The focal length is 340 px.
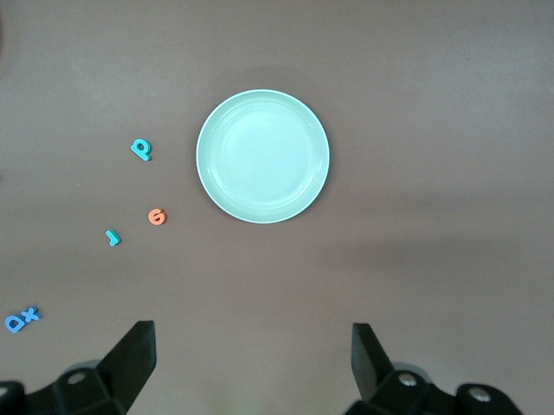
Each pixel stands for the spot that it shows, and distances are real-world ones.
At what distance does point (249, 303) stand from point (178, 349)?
16.1cm

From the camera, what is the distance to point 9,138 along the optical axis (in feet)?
1.707

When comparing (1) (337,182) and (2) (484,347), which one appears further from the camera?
(2) (484,347)

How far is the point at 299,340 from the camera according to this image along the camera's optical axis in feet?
1.951

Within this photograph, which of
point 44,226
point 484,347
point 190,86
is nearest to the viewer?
point 190,86

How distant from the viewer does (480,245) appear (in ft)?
1.802

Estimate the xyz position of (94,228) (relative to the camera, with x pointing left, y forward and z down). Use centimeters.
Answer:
(30.6, 55.3, 3.3)

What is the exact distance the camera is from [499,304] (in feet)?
1.878

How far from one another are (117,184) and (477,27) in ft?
1.935

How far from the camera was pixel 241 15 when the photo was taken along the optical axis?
0.475m

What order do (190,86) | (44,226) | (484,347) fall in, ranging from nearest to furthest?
(190,86), (44,226), (484,347)

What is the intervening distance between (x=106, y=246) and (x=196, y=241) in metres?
0.154

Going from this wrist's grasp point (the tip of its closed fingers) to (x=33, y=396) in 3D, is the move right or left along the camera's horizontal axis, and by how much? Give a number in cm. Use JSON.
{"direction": "left", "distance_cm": 6.6}

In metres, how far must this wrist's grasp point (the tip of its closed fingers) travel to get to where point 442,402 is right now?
0.087

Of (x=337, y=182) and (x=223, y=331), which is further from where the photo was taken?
(x=223, y=331)

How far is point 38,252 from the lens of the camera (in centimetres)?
56.4

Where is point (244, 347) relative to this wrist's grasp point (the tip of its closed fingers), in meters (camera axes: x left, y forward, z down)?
(0.051, 0.436, 0.189)

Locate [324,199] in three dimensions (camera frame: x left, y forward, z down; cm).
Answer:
(-7.2, 53.6, -1.5)

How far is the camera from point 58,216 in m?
0.549

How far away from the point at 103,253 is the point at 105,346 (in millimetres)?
181

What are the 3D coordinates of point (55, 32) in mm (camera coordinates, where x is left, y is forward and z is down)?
(326, 484, -258)

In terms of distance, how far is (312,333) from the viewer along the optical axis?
59.1cm

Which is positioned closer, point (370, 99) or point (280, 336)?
point (370, 99)

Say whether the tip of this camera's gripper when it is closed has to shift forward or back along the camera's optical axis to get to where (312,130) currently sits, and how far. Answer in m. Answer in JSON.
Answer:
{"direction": "forward", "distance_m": 0.334}

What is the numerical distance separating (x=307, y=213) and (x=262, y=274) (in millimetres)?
130

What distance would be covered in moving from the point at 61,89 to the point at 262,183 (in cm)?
33.6

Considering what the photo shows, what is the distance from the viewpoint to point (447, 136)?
51.0cm
